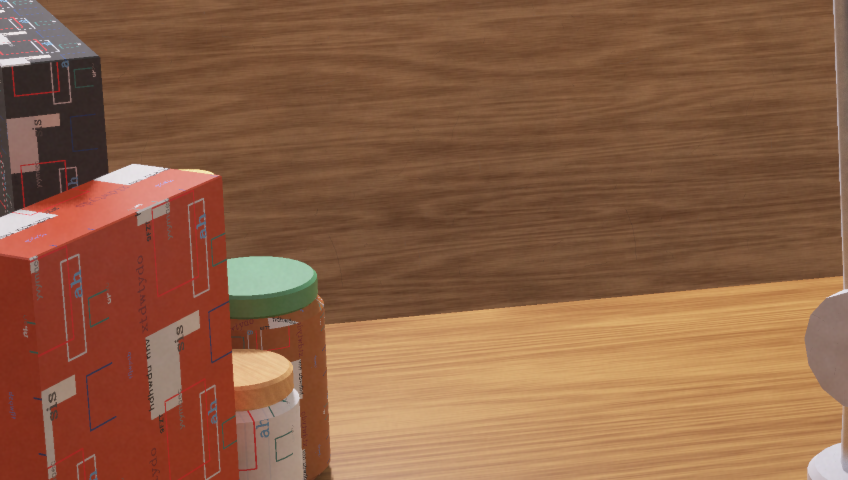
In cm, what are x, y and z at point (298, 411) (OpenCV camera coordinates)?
(-7.1, 9.7, 120.6)

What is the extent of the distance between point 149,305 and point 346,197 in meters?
0.795

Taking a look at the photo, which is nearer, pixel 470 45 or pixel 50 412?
pixel 50 412

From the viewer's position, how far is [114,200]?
3.513 feet

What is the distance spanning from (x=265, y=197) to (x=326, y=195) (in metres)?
0.054

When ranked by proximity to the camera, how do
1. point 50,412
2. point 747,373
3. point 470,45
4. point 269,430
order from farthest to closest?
point 470,45
point 747,373
point 269,430
point 50,412

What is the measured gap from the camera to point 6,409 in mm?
1016

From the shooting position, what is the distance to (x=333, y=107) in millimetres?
1832

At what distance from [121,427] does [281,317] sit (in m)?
0.209

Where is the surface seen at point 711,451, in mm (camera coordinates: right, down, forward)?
(180, 132, 1327)

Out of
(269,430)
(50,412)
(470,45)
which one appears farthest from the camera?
(470,45)

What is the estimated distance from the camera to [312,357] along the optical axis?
1271 mm

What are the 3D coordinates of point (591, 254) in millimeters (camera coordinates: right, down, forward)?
(152, 13, 1920)

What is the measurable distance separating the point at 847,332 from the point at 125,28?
0.811 metres

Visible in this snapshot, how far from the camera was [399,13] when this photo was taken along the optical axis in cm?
181.9

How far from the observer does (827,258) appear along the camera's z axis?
1970 mm

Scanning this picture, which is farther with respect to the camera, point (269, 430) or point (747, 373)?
point (747, 373)

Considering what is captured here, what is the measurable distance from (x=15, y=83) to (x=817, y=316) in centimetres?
45.4

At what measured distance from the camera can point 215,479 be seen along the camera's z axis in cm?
114.2

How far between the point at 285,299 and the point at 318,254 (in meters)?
0.618

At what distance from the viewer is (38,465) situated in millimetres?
1015

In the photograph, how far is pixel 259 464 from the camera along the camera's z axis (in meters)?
1.186
